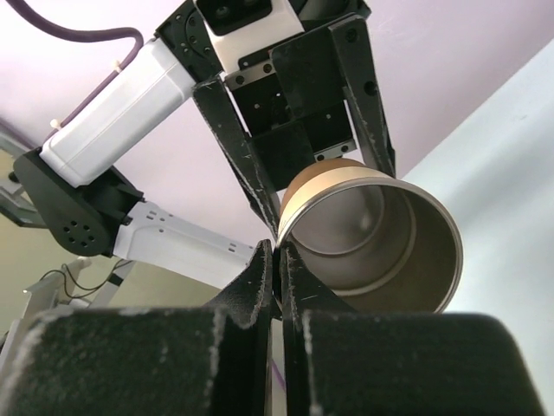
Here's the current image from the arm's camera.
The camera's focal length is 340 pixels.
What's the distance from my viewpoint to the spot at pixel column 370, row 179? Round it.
The estimated depth of the spot at pixel column 370, row 179 from the camera is 13 cm.
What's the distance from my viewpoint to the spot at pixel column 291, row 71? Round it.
The estimated depth of the spot at pixel column 291, row 71 from the camera is 22 cm.
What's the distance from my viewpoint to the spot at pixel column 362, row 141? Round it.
The estimated depth of the spot at pixel column 362, row 141 from the camera is 22 cm.
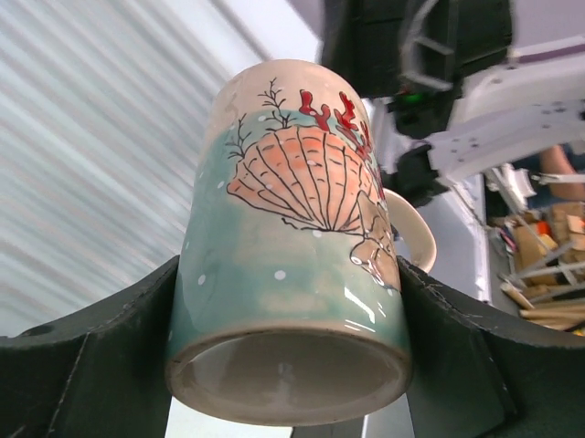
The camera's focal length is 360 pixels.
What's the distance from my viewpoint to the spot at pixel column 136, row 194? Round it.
The estimated depth of the spot at pixel column 136, row 194 from the camera is 37 cm.
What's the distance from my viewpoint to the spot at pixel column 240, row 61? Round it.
The estimated depth of the spot at pixel column 240, row 61 from the camera is 54 cm.
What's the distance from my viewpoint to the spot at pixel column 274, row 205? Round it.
The estimated depth of the spot at pixel column 274, row 205 from the camera is 11 cm.
